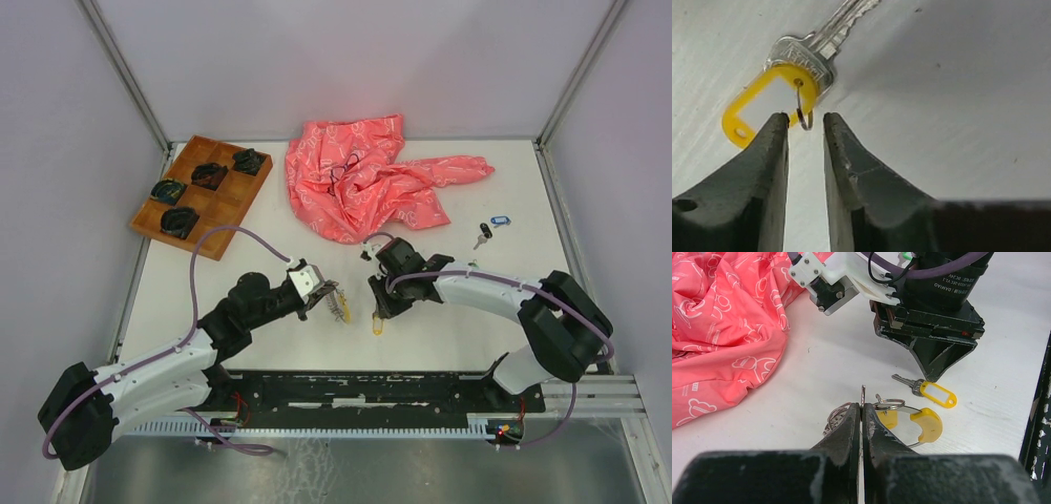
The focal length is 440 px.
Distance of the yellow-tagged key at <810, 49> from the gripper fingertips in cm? 2.5 cm
